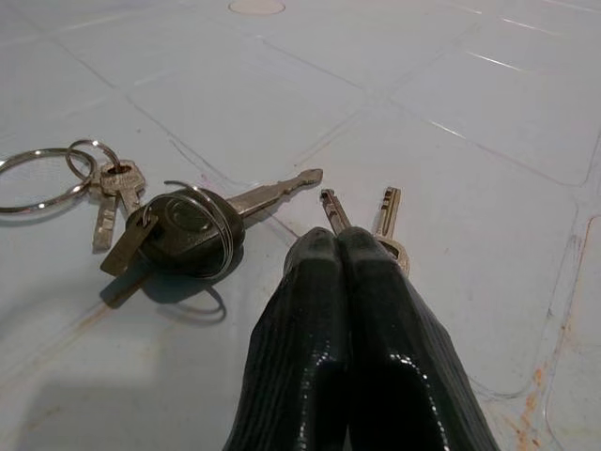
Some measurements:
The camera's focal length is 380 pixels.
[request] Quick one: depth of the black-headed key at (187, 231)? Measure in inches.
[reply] 4.3 in.
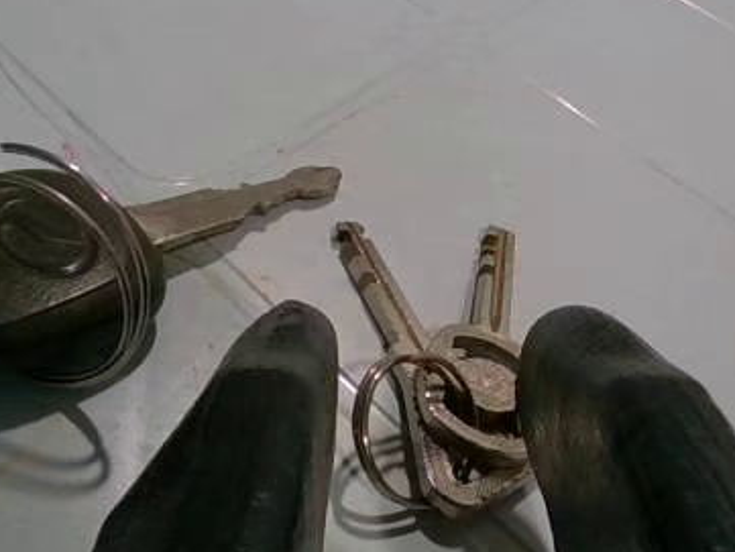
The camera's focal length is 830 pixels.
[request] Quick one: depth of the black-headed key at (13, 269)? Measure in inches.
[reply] 4.0 in.
